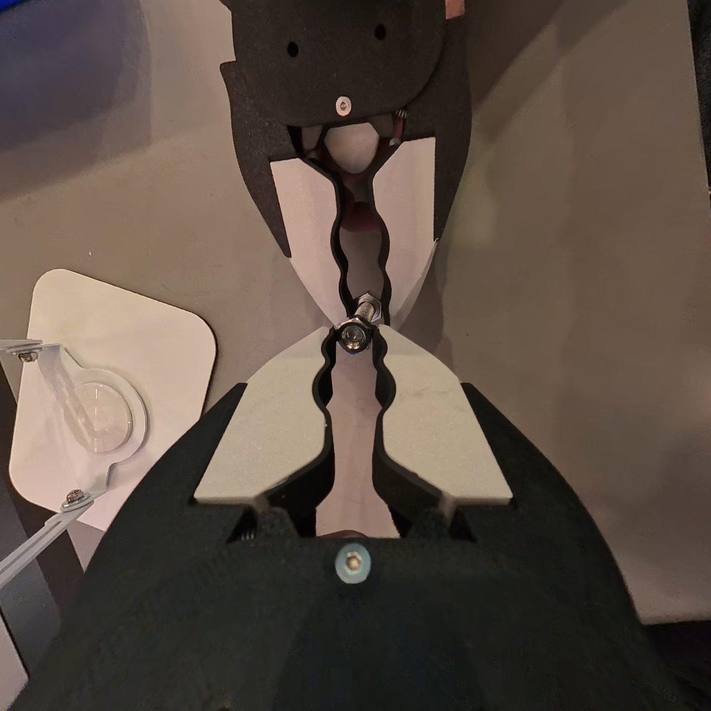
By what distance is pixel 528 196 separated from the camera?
208 mm

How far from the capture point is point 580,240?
0.684ft

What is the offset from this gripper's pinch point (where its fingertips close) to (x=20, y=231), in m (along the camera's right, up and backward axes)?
(-0.283, 0.094, -0.109)

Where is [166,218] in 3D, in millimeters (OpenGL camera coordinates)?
(-150, 109, -237)

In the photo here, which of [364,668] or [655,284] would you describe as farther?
[655,284]

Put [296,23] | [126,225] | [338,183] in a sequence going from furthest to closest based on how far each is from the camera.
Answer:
[126,225] > [338,183] > [296,23]

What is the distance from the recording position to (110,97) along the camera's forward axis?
0.748 feet

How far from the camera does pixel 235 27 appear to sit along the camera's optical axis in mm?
101

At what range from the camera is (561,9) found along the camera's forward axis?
0.19 m

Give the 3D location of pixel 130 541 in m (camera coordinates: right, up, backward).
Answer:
(-0.042, -0.034, -0.055)

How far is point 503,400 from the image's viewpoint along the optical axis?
0.754ft

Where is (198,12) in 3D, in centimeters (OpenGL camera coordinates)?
(-11.2, 24.5, -21.3)

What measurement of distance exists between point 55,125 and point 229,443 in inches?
13.06

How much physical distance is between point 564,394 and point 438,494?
0.21 m

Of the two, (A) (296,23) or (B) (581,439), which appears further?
(B) (581,439)

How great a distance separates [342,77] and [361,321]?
89mm

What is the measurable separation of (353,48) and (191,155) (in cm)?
18.4

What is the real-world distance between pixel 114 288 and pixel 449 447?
29.4 centimetres

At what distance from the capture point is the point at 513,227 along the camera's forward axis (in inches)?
8.34

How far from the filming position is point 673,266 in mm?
204

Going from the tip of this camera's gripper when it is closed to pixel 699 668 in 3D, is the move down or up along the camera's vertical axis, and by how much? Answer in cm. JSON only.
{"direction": "down", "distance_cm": 24.4}

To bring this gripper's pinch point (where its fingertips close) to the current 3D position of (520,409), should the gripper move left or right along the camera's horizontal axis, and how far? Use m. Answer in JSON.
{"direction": "right", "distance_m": 0.127}

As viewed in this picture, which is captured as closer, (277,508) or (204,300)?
(277,508)

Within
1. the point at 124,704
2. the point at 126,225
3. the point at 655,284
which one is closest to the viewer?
the point at 124,704

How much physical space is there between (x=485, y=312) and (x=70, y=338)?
0.34 meters

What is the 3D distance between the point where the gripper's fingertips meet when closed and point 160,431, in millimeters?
222

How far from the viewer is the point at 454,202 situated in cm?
21.4
